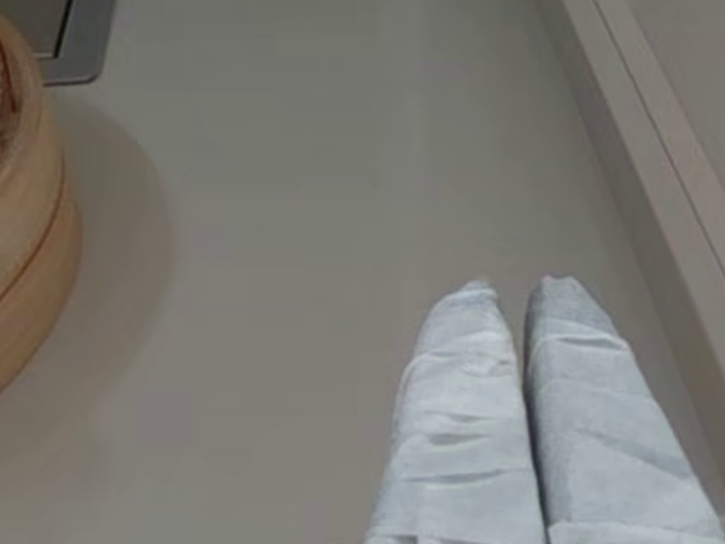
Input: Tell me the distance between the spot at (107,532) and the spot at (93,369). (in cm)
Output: 7.2
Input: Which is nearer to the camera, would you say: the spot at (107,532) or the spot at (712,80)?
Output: spot at (107,532)
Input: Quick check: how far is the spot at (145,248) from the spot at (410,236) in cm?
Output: 10.3
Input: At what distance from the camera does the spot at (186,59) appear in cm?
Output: 54.5
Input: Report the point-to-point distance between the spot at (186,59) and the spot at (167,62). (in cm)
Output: 0.9
